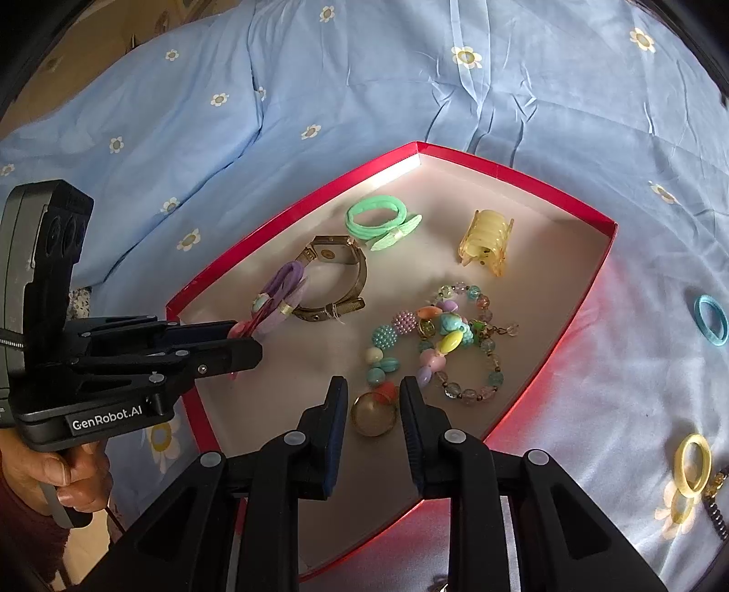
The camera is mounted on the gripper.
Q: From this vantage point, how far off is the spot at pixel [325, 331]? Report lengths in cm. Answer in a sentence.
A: I'd estimate 16.7 cm.
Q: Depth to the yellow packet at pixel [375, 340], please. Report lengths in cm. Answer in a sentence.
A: I can't spot any yellow packet.
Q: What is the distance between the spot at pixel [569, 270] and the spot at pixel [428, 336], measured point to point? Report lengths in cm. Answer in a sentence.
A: I'd say 11.0 cm.
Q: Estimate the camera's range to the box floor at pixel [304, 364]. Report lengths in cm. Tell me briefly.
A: Roughly 15.6 cm from the viewpoint.
